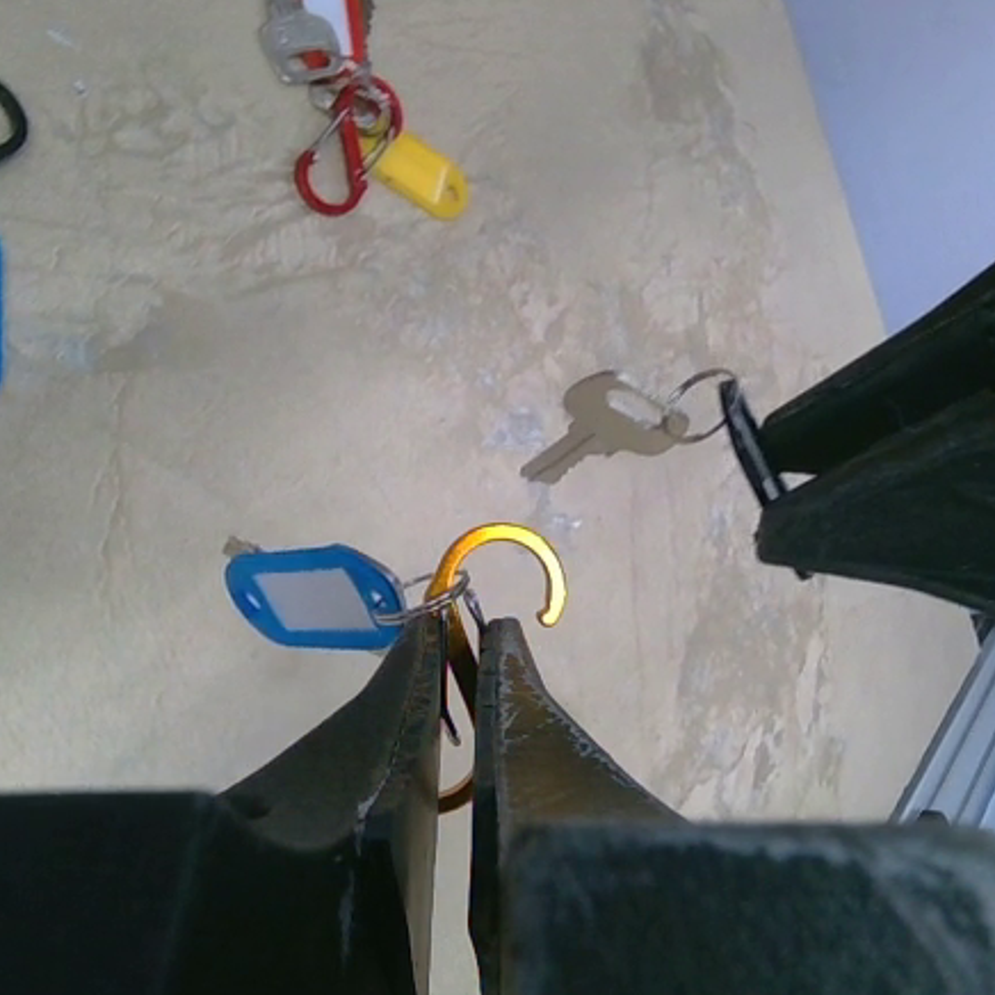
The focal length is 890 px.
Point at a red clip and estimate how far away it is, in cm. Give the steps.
Position in the image: (370, 103)
Endpoints: (324, 131), (375, 162)
Apparent size = sqrt((375 - 324)**2 + (162 - 131)**2) = 60 px
Real size ~ 1.8 cm
Distance from the camera = focal length * real size / apparent size = 890 * 1.8 / 60 = 26.7 cm
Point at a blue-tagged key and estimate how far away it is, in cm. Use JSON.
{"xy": [325, 596], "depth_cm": 16.5}
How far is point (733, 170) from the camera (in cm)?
46.2
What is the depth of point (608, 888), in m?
0.031
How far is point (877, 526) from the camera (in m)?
0.158
